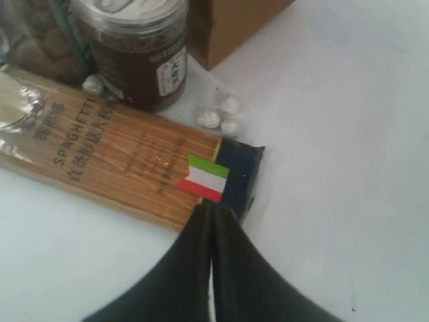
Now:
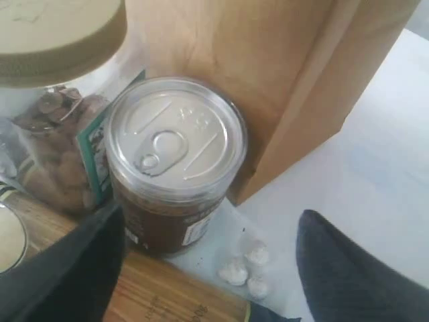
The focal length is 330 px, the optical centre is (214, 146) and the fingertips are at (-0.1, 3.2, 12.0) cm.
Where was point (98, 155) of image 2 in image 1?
[72, 17]
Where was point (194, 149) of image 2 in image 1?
out of view
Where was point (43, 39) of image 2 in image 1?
out of view
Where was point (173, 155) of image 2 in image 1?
out of view
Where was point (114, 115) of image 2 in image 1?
out of view
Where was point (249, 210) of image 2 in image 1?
[221, 75]
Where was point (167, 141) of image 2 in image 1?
out of view
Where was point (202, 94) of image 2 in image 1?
out of view
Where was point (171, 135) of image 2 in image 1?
out of view
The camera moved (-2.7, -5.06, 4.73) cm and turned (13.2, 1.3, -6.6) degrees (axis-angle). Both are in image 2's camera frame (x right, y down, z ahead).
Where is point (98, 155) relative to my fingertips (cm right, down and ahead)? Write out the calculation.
Same point in image 1: (72, 17)
Lens distortion: small
With the camera's turn undone = (72, 17) rotated by (-13.2, -1.3, 6.6) degrees = (83, 83)
Shift in y = 83 − 155 = -72 px
Pixels from centre = 83 − 146 = -63 px
Depth = (focal length × move down − pixels from centre × move ahead) / shift = (330 × (-5.06) − (-63) × 4.73) / (-72) = (-1669.8 − (-297.99)) / (-72) = -1371.81 / (-72) = 19.1 cm
Right of the camera = (x − centre x) × depth / focal length = (98 − 214) × 19.1 / 330 = -6.7 cm
Down from the camera = (y − centre y) × depth / focal length = (155 − 146) × 19.1 / 330 = 0.5 cm
From the fingertips = (right, down, depth) − fingertips = (-6.7, 0.5, 19.1) − (-0.1, 3.2, 12.0) = (-6.6, -2.7, 7.1) cm
If I closed now, would that point be between the fingertips? no
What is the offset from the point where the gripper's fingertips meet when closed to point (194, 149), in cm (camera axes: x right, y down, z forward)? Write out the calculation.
Same point in image 1: out of view, so can't triangulate
Depth ≈ 15.9 cm
Right of the camera = (x − centre x) × depth / focal length = (194 − 214) × 15.9 / 330 = -1.0 cm
Down from the camera = (y − centre y) × depth / focal length = (149 − 146) × 15.9 / 330 = 0.1 cm
From the fingertips = (right, down, depth) − fingertips = (-1.0, 0.1, 15.9) − (-0.1, 3.2, 12.0) = (-0.9, -3.1, 3.9) cm
If I closed now, would that point be between the fingertips? no
